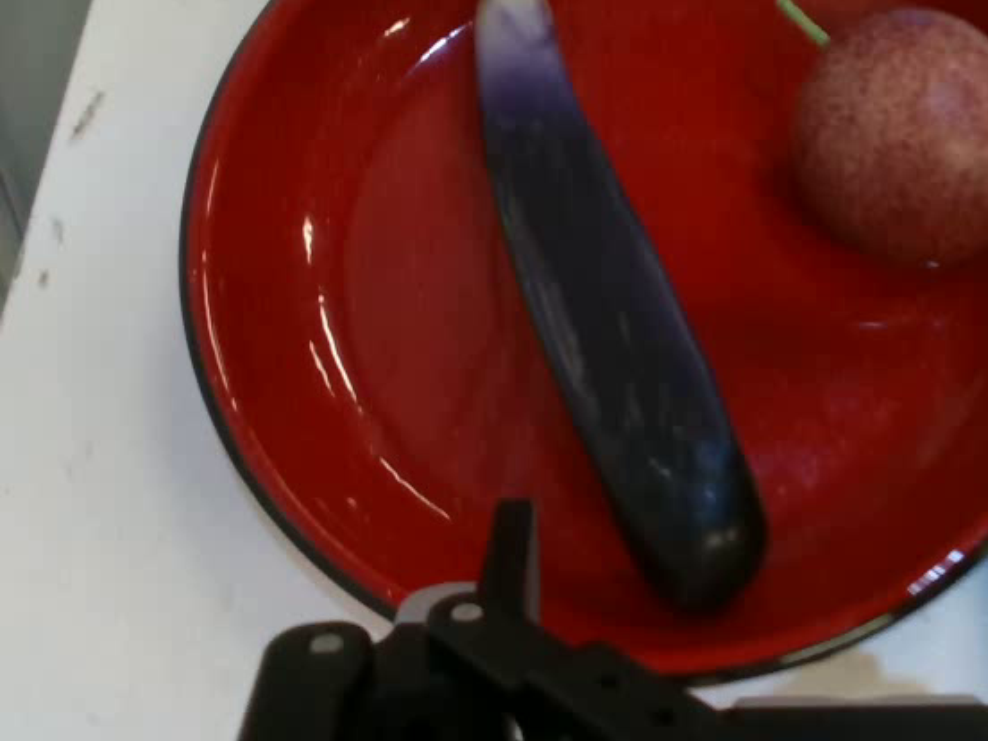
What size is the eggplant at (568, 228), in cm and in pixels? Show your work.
Real size ≈ 17.8 cm
Edges: (476, 16), (730, 599)
Apparent size = √((730 − 476)² + (599 − 16)²) = 636 px
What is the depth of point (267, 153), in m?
0.31
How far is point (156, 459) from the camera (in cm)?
31.2
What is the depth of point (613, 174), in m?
0.28
